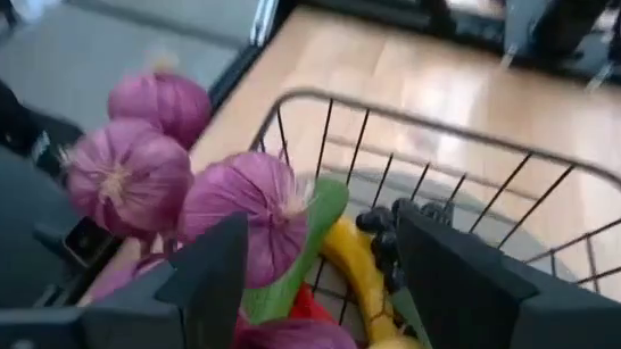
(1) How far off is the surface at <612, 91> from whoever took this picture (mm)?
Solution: about 471mm
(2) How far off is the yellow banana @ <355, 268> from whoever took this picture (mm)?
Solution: about 260mm
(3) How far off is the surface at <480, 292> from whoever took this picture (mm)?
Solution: about 70mm
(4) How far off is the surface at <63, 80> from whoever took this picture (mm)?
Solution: about 1613mm
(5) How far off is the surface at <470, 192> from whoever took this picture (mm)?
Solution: about 362mm
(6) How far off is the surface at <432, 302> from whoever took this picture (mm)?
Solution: about 90mm
